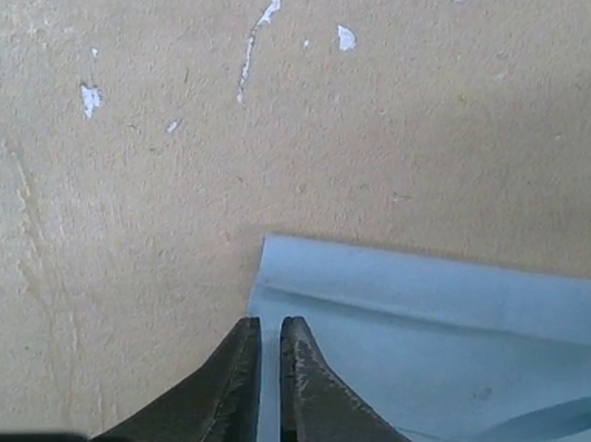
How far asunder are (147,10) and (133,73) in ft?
0.057

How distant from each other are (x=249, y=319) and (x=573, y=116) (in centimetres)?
11.0

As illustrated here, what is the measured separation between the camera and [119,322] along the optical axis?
6.44 inches

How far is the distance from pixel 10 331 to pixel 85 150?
0.173 ft

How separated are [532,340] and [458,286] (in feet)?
0.088

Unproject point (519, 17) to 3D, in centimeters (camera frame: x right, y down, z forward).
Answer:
(6.4, -5.9, 17.2)

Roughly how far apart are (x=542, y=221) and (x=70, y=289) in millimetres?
134

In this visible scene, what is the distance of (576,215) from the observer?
0.572 feet

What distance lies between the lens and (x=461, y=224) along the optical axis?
171 mm

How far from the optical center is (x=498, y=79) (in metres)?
0.172

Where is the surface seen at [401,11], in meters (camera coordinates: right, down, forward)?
(0.030, -0.059, 0.169)

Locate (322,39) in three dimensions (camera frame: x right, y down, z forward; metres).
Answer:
(0.008, -0.050, 0.167)

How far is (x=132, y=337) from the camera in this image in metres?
0.164

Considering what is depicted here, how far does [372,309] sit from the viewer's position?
0.168 metres

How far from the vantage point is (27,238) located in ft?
0.529

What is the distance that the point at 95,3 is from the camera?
0.530ft

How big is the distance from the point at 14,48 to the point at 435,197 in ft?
0.397

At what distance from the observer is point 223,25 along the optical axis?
0.541 ft
